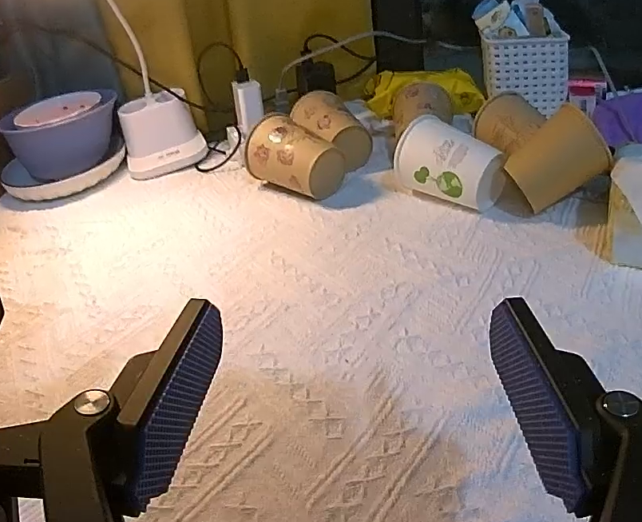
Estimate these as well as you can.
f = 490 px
How do the point at (406, 393) and the point at (305, 32) compare, which is closer to the camera?
Answer:
the point at (406, 393)
How far is the point at (438, 44) away from the point at (305, 32)?
Answer:
183 millimetres
please estimate depth for the point at (438, 44)
Answer:
596 millimetres
How far is the point at (362, 230) from where the picture was taken?
Answer:
408 millimetres
